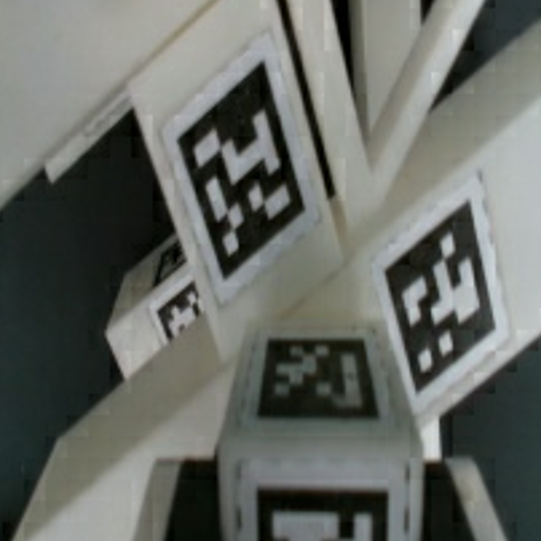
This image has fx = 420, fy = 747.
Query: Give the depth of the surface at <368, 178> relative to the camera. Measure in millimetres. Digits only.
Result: 96
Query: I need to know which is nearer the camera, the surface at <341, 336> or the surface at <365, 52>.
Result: surface at <341, 336>
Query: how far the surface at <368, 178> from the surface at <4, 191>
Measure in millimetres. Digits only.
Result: 78
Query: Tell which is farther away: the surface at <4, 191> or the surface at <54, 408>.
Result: surface at <54, 408>
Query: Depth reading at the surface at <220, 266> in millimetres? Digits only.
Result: 93
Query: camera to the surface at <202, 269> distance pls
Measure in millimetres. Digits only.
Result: 93
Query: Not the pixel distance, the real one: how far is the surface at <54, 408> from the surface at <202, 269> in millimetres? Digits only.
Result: 152
